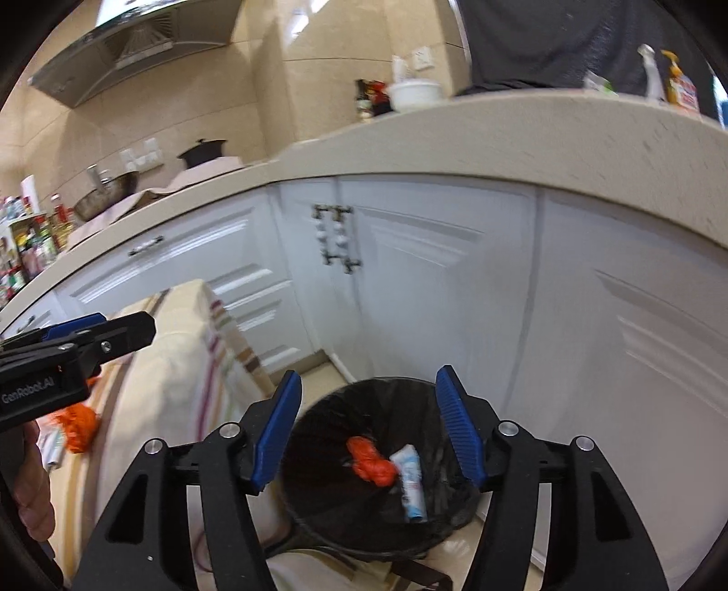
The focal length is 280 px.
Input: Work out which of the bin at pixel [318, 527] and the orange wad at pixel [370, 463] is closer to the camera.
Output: The bin.
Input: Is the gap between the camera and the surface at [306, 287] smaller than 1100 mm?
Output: Yes.
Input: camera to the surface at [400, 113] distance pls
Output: 203 mm.
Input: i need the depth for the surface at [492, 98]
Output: 128 mm.
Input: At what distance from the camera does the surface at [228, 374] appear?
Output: 330 mm.
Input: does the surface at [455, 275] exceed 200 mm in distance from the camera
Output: Yes.
